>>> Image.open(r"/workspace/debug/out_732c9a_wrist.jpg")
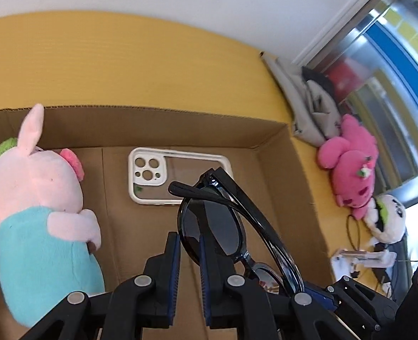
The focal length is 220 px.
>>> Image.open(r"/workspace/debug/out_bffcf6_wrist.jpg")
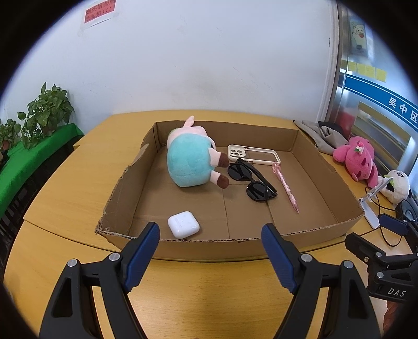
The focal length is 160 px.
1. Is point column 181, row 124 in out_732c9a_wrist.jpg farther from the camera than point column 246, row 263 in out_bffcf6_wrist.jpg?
Yep.
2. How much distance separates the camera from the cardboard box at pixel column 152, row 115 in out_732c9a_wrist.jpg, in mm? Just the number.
228
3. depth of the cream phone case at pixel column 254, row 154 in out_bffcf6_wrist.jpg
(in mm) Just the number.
441
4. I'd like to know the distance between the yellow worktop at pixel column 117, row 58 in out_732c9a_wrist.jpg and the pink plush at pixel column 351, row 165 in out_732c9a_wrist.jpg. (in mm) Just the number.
539
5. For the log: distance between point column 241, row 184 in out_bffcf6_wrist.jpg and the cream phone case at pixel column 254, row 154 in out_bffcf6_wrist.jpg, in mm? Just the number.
142
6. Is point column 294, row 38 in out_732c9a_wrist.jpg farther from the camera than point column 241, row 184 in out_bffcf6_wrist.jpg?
Yep.
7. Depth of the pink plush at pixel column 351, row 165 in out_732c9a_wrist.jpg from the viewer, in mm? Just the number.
425
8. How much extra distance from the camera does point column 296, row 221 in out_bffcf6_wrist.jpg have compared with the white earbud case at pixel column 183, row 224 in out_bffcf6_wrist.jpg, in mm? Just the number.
40
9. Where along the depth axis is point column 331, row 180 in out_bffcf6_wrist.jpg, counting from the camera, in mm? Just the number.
297
